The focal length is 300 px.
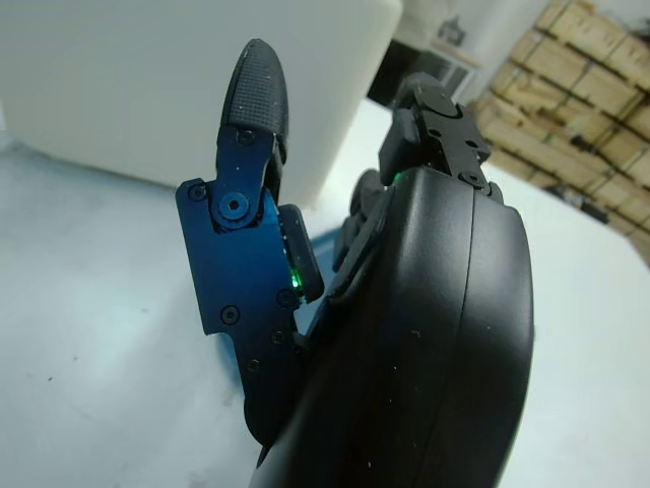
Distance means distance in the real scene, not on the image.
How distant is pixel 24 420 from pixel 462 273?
0.198 meters

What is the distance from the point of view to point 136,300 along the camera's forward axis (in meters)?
0.187

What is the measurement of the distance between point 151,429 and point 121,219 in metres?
0.139

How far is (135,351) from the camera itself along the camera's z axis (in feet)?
0.559

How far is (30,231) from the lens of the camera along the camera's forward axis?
192 mm

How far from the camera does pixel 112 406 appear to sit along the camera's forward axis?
0.499 feet

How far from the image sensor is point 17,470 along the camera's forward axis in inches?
4.95

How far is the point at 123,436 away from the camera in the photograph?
0.480ft

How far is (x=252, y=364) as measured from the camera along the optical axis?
0.068 metres

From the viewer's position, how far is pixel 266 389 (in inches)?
2.65

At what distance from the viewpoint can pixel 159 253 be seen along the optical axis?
8.26 inches

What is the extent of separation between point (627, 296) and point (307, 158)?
0.427 m

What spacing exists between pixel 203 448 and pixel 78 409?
0.064 meters

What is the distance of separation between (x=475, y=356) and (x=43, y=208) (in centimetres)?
26.2

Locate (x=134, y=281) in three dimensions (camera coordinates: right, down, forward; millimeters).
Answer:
(-114, 27, 194)

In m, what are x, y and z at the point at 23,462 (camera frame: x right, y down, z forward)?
(-0.129, 0.099, 0.128)

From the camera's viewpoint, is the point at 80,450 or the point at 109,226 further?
the point at 109,226

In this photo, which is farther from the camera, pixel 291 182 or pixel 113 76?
pixel 291 182

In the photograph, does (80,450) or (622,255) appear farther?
(622,255)

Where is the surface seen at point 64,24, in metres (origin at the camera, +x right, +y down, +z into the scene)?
(-0.134, -0.115, 0.159)

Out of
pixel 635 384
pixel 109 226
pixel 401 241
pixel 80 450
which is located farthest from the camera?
pixel 635 384

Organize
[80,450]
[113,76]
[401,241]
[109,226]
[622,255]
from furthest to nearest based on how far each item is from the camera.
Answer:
[622,255] > [109,226] > [113,76] > [80,450] > [401,241]
